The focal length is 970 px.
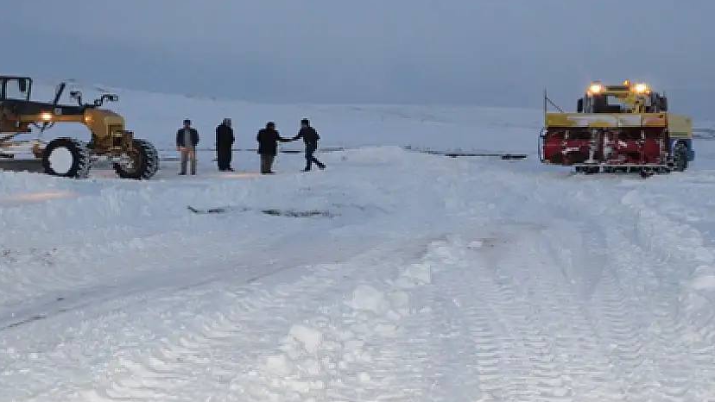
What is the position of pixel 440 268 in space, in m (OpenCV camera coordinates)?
(0.74, 0.60, 8.66)

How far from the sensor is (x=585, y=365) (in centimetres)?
527

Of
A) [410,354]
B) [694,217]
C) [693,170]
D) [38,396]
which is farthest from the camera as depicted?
[693,170]

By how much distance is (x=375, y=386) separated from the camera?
4.91 metres

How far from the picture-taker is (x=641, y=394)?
4.73m

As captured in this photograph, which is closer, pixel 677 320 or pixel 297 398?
pixel 297 398

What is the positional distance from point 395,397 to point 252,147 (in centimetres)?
4293

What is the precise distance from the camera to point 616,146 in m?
22.7

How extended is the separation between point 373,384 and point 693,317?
259 centimetres

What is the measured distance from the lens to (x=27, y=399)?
4.55 meters

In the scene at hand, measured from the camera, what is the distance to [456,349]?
5668 mm

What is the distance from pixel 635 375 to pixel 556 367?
41 cm

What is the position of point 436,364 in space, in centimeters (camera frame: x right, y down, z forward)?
(43, 90, 534)

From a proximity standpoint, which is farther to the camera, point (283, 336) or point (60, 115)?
point (60, 115)

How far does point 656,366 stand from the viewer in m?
5.27

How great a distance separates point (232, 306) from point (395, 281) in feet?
5.35

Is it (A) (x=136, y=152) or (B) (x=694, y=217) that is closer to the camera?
(B) (x=694, y=217)

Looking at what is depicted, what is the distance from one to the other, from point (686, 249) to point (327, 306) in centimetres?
426

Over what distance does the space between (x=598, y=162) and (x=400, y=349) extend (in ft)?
58.9

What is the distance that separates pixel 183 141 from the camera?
23112 millimetres

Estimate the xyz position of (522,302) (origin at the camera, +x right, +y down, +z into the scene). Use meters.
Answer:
(1.21, 0.74, 7.12)

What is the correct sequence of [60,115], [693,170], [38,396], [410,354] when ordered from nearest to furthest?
[38,396] < [410,354] < [60,115] < [693,170]

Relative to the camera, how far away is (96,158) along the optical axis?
68.0 feet
